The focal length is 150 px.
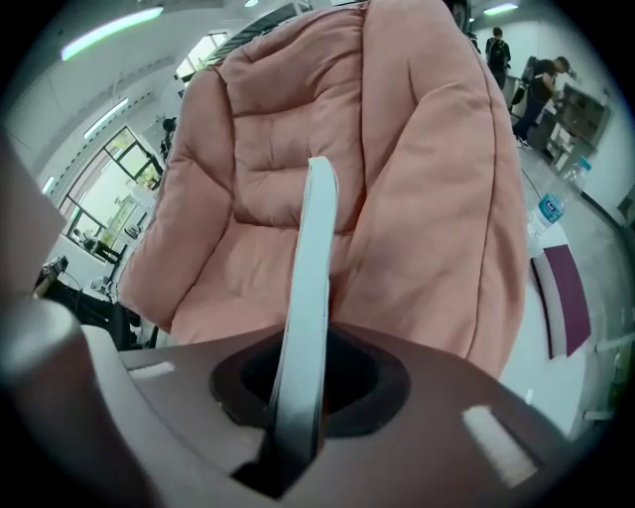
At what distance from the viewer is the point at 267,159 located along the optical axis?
1.056 feet

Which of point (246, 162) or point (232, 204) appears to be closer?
point (246, 162)

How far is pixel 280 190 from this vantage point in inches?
13.02

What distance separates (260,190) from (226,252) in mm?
177

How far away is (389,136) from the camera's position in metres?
0.159

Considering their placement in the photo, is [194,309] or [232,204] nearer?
[194,309]

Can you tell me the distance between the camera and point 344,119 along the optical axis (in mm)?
211

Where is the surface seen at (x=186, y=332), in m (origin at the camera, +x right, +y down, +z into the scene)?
(-0.278, 0.181, 0.243)

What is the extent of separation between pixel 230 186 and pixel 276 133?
0.623 ft

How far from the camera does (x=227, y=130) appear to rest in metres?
0.305

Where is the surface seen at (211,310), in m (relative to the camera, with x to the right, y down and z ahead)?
(-0.219, 0.129, 0.274)

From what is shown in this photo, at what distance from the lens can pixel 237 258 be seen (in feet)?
1.109

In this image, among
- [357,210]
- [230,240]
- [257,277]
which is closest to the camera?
[357,210]

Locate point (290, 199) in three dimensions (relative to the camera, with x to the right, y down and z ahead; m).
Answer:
(-0.053, -0.112, 0.324)

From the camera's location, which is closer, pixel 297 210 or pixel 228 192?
pixel 297 210

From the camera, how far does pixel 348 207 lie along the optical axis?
26.7cm

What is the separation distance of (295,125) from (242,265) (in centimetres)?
33.0

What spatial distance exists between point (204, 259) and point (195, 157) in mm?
273

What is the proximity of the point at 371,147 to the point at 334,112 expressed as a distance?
103 millimetres

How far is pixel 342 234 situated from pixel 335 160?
142 mm

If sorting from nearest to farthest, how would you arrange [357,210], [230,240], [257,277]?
1. [357,210]
2. [257,277]
3. [230,240]

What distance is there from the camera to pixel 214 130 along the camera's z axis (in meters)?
0.288

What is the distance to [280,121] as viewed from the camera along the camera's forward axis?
27.2 centimetres
